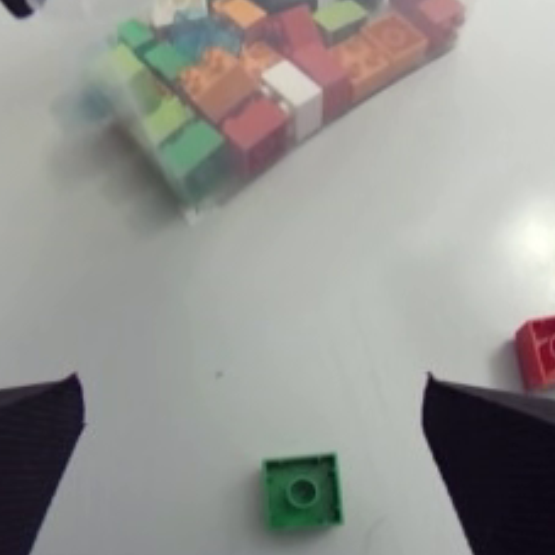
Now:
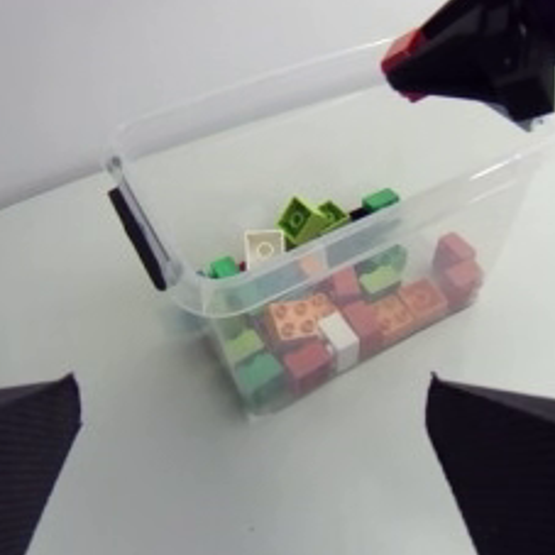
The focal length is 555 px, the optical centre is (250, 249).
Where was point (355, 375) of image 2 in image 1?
[323, 141]
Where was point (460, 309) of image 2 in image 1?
[441, 53]
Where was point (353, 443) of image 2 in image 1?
[335, 230]
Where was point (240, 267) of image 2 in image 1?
[152, 30]
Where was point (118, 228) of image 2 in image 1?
out of view
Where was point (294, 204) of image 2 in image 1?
out of view
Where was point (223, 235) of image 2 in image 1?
out of view
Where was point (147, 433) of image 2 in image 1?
[59, 264]
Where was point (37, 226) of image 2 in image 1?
out of view
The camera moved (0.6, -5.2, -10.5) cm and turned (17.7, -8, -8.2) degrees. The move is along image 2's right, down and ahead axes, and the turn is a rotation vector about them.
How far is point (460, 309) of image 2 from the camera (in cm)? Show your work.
Match in image 1: (441, 53)
Lens distortion: too large to triangulate
Estimated depth ≈ 44.7 cm
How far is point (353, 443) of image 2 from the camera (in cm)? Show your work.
Match in image 1: (335, 230)
Lens distortion: too large to triangulate
Estimated depth ≈ 37.9 cm
